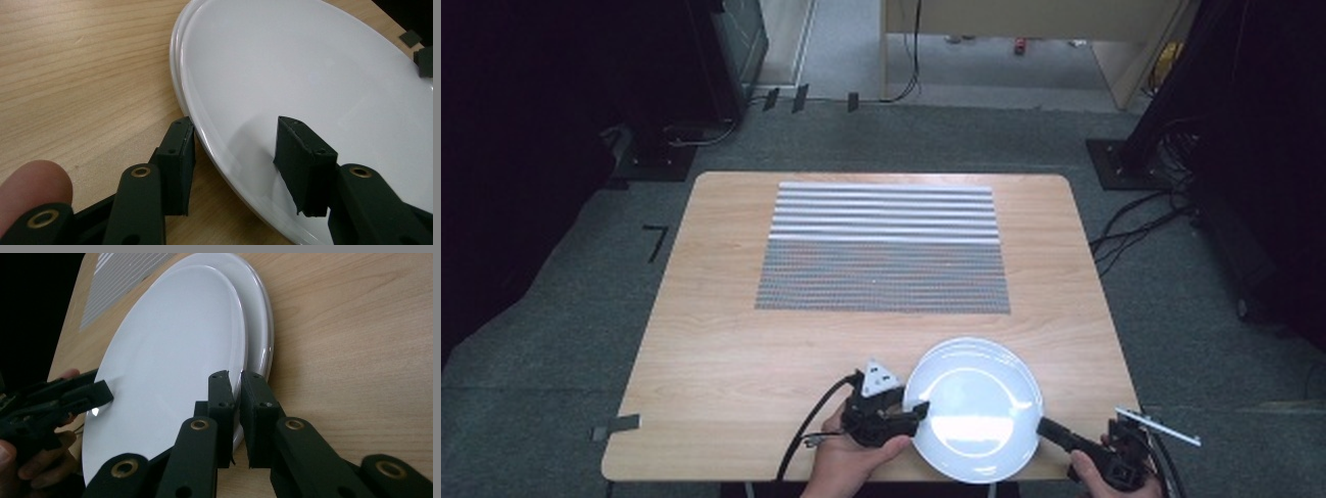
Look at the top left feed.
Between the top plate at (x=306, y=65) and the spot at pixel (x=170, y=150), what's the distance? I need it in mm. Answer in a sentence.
The straight-line distance between the top plate at (x=306, y=65) and the spot at pixel (x=170, y=150) is 145 mm.

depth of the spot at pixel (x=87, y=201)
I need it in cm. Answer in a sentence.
The estimated depth of the spot at pixel (x=87, y=201) from the camera is 9.6 cm.

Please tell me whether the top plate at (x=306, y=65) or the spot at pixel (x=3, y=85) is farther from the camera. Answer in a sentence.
Checking the top plate at (x=306, y=65) against the spot at pixel (x=3, y=85), the farther from the camera turns out to be the top plate at (x=306, y=65).

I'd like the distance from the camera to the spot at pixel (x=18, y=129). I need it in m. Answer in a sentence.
The spot at pixel (x=18, y=129) appears at a camera distance of 0.100 m.

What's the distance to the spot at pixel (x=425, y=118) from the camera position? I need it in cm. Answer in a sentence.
From the viewpoint of this photo, the spot at pixel (x=425, y=118) is 16.8 cm away.

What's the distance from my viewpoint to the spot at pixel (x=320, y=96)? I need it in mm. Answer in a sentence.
Measured from the camera, the spot at pixel (x=320, y=96) is 163 mm away.

